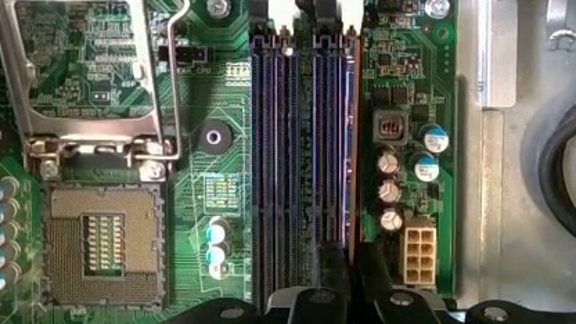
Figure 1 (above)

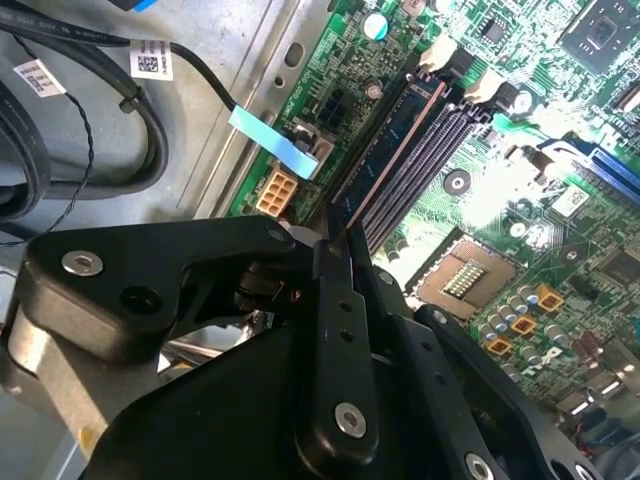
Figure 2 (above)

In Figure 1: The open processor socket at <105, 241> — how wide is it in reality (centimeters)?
About 4.0 cm
